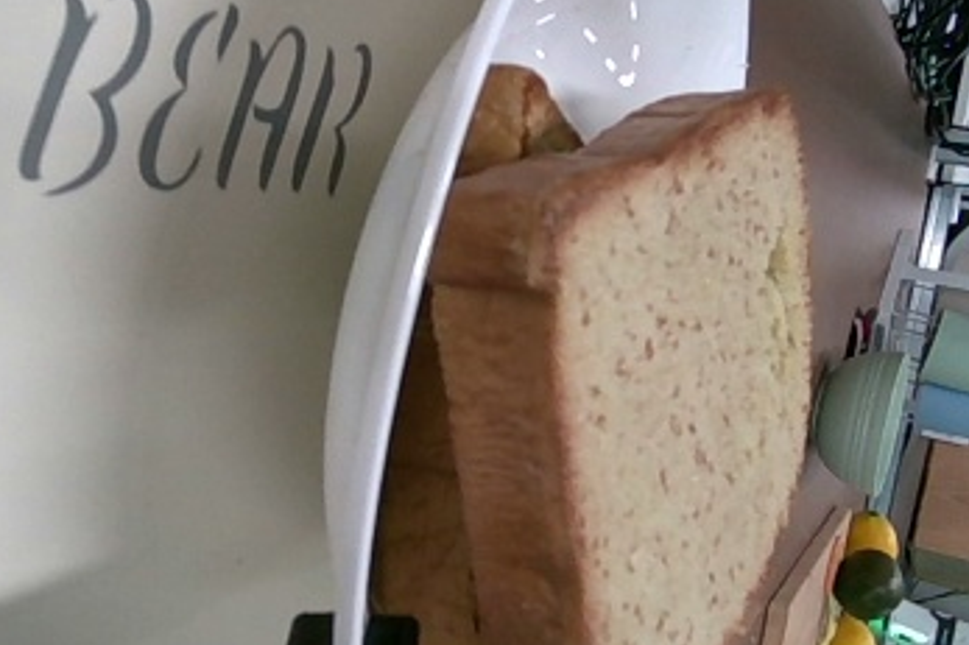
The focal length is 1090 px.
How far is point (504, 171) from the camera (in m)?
0.17
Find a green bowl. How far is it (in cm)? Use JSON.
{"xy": [861, 409], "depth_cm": 87.3}
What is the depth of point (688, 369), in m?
0.19
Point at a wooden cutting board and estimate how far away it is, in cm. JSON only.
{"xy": [797, 618], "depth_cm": 89.6}
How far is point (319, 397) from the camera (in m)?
0.22
